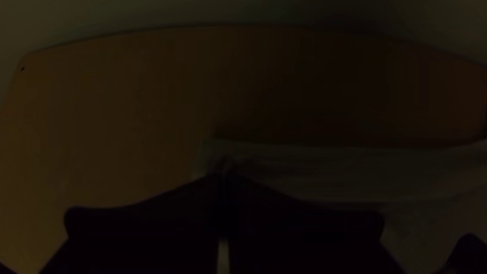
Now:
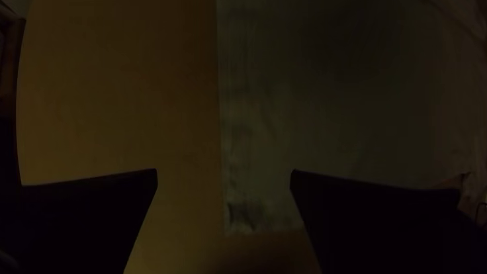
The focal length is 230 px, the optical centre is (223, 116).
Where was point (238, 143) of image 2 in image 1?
out of view
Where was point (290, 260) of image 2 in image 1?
out of view
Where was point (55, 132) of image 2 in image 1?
out of view
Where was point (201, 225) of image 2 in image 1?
out of view
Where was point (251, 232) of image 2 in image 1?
out of view
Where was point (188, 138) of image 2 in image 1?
out of view
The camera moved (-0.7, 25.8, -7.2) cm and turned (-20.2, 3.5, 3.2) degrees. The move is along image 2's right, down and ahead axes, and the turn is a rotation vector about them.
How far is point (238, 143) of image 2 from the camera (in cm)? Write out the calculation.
In image 1: out of view, so can't triangulate
Estimated depth ≈ 22.2 cm
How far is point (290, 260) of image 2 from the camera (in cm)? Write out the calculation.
In image 1: out of view, so can't triangulate
Estimated depth ≈ 21.3 cm
